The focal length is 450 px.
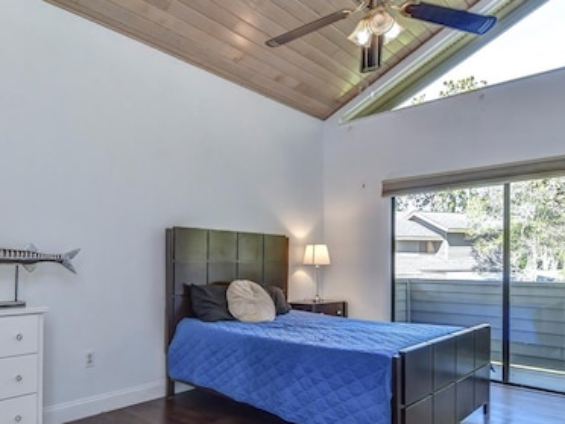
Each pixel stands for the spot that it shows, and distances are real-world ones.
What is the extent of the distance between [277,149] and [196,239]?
171 cm

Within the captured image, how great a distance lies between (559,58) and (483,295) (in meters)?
2.32

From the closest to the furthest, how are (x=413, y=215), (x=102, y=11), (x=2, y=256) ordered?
(x=2, y=256) < (x=102, y=11) < (x=413, y=215)

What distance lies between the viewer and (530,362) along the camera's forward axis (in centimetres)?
434

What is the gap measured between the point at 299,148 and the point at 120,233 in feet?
8.83

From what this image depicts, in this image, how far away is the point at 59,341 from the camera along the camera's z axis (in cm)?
307

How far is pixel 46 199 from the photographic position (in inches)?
120

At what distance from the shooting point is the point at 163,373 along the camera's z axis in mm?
3756

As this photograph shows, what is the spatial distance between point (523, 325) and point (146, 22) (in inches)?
171

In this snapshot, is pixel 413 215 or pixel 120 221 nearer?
pixel 120 221

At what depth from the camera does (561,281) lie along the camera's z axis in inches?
168

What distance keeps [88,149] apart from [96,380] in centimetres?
178

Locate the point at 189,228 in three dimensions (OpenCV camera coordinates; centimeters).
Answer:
(-85, 15, 393)

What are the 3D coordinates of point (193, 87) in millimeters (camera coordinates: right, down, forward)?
(-861, -1181, 4214)

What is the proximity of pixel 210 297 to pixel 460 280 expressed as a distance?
8.67 feet

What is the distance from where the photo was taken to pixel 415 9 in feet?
8.15

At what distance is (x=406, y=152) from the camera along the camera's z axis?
16.9 feet

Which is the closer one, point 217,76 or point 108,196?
point 108,196

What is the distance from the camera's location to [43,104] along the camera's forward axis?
308cm

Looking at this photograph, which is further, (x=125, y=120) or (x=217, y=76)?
(x=217, y=76)

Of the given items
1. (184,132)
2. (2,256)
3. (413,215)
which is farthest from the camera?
(413,215)

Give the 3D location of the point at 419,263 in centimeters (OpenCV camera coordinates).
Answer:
(150, 58, 509)

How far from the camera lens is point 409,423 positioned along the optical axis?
245cm
